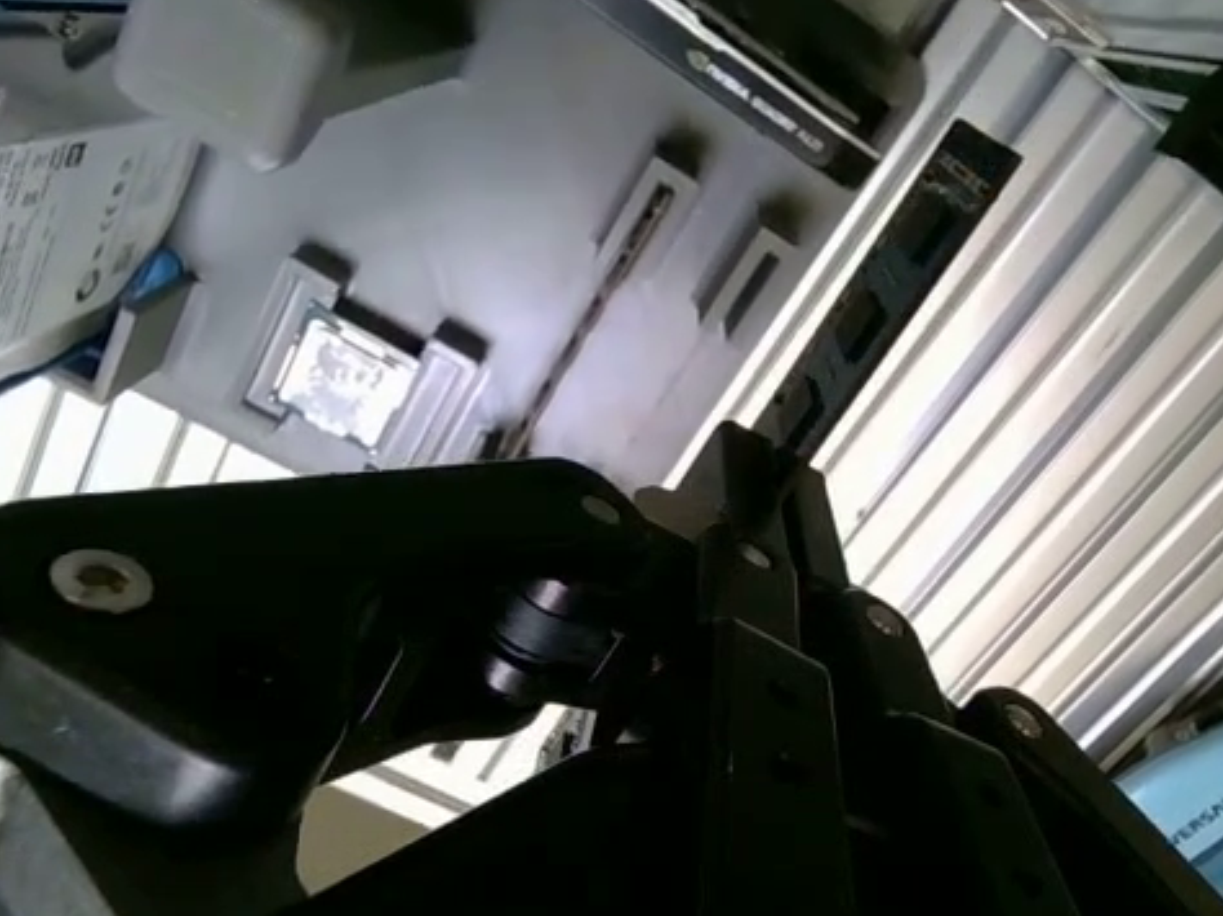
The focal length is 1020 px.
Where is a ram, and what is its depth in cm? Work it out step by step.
Pixel: (891, 290)
Endpoints: (784, 446), (990, 136)
Size in pixels = √((990 − 784)² + (446 − 136)²) = 372 px
True size ≈ 5.2 cm
Distance = focal length × true size / size in pixels = 1020 × 5.2 / 372 = 14.3 cm
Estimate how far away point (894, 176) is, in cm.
30.7
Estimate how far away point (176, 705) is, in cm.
6.7
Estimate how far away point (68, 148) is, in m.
0.226
